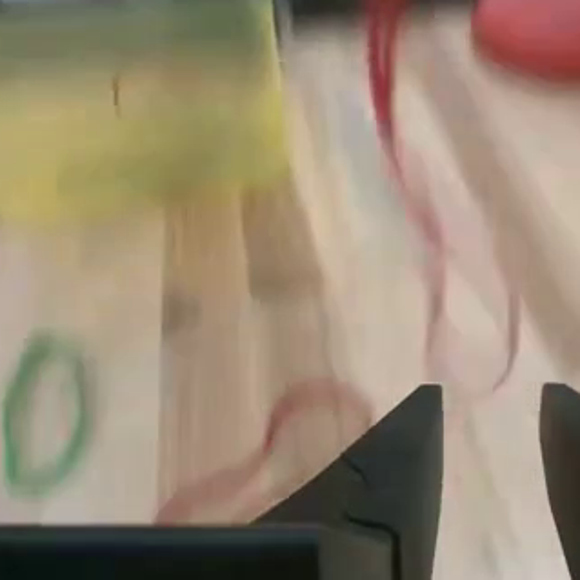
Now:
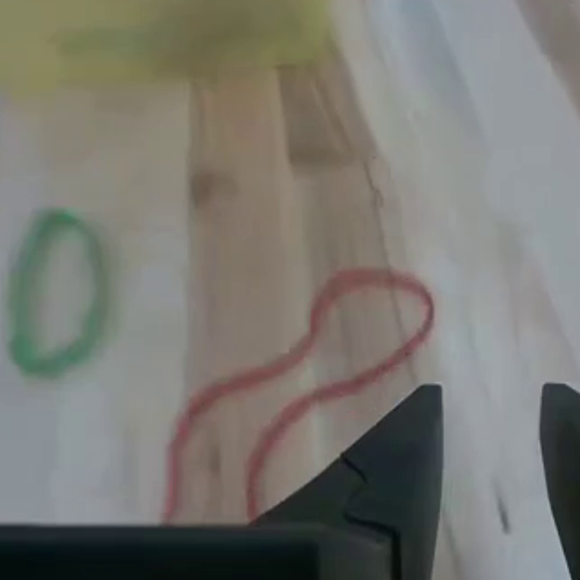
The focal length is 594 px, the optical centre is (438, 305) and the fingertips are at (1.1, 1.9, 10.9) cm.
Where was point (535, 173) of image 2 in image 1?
[458, 297]
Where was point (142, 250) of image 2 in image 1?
[120, 368]
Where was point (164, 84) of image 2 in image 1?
[142, 214]
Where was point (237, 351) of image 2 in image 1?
[202, 464]
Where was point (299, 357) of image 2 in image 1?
[255, 469]
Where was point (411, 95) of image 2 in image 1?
[355, 225]
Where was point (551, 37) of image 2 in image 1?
[475, 175]
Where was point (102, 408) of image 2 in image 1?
[84, 513]
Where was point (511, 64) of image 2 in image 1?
[441, 199]
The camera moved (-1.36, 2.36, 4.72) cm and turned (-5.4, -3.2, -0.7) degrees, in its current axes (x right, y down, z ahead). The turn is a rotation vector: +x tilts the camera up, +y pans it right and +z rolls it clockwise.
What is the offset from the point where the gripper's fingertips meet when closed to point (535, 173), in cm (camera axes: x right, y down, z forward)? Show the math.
Same point in image 1: (458, 297)
Lens distortion: small
Without the rotation = (458, 297) rotated by (5.4, 3.2, 0.7) degrees = (492, 241)
Shift in y = 241 - 173 = 68 px
Pixels from centre = 241 - 305 = -64 px
Depth = (focal length × move down - pixels from centre × move ahead) / shift = (594 × 2.36 - (-64) × 4.72) / 68 = (1401.84 - (-302.08)) / 68 = 1703.92 / 68 = 25.1 cm
Right of the camera = (x - centre x) × depth / focal length = (535 - 438) × 25.1 / 594 = 4.1 cm
Down from the camera = (y - centre y) × depth / focal length = (173 - 305) × 25.1 / 594 = -5.6 cm
From the fingertips = (right, down, depth) - fingertips = (4.1, -5.6, 25.1) - (1.1, 1.9, 10.9) = (3.0, -7.5, 14.2) cm
Between the fingers? no
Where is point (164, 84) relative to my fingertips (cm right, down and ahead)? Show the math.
Same point in image 1: (142, 214)
Lens distortion: small
Without the rotation = (142, 214) rotated by (5.4, 3.2, 0.7) degrees = (179, 155)
Shift in y = 155 - 84 = 71 px
Pixels from centre = 155 - 305 = -150 px
Depth = (focal length × move down - pixels from centre × move ahead) / shift = (594 × 2.36 - (-150) × 4.72) / 71 = (1401.84 - (-708)) / 71 = 2109.84 / 71 = 29.7 cm
Right of the camera ≈ -13.8 cm
Down from the camera ≈ -11.2 cm
From the fingertips = (right, down, depth) - fingertips = (-13.8, -11.2, 29.7) - (1.1, 1.9, 10.9) = (-14.9, -13.1, 18.8) cm
Between the fingers? no
